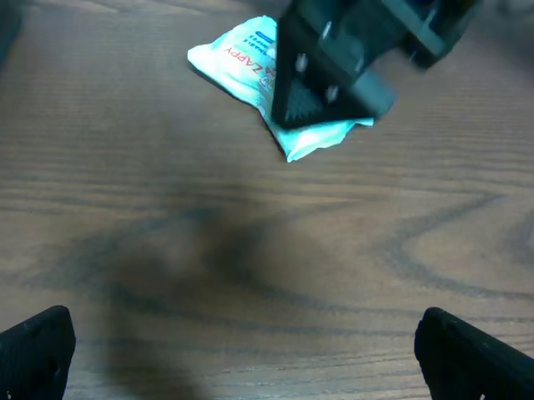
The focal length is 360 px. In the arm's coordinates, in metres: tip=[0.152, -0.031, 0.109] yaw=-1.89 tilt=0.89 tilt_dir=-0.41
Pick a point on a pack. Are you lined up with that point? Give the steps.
Pack: at (239, 56)
Where the gripper would land, going straight down: (214, 348)
Offset right in the image ≈ 0.008 m
Offset up in the image ≈ 0.191 m
Image right, in the arm's axes = (cos(yaw), sin(yaw)) = (cos(-1.89), sin(-1.89)) = (-0.314, -0.949)
Image up, in the arm's axes = (-sin(yaw), cos(yaw)) = (0.949, -0.314)
Move = offset right × image right + offset up × image up = 0.008 × (-0.314, -0.949) + 0.191 × (0.949, -0.314) = (0.179, -0.068) m
Goal = tip + move = (0.152, -0.031) + (0.179, -0.068) = (0.331, -0.099) m
Distance to move = √(0.179² + (-0.068)²) = 0.191 m
Lined up (within 0.02 m)? 0.191 ≥ 0.02, so no
